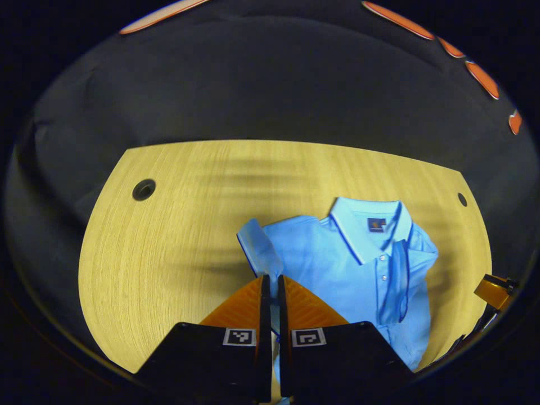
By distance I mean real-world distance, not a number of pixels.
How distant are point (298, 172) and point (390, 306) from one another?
311 mm

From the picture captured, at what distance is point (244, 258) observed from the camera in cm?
24.5

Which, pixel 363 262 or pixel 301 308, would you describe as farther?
pixel 363 262

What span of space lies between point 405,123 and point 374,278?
1.107ft

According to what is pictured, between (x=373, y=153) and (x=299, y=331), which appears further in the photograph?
(x=373, y=153)

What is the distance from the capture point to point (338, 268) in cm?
23.2

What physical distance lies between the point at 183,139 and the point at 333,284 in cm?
43.4

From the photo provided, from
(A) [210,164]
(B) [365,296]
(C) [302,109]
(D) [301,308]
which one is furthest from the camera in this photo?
(A) [210,164]

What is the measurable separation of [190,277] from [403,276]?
31.7cm

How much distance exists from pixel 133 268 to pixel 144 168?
0.831 ft

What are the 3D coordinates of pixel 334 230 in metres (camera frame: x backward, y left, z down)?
(-0.266, -0.102, 0.050)

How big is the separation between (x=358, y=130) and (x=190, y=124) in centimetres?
34.2

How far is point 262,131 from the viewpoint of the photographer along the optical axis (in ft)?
1.109

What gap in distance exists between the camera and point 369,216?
285 mm

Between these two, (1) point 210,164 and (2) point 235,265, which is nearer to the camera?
(2) point 235,265

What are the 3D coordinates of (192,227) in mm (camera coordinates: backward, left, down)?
(-269, 126, 45)

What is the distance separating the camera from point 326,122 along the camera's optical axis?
0.304 meters

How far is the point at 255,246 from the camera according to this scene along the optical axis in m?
0.167

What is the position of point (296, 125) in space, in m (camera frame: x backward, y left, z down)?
(-0.317, -0.051, -0.171)

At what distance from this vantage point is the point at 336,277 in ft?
0.733

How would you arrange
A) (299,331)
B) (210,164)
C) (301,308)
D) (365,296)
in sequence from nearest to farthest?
(299,331) < (301,308) < (365,296) < (210,164)

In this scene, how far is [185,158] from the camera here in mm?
354

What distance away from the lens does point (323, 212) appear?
292 millimetres
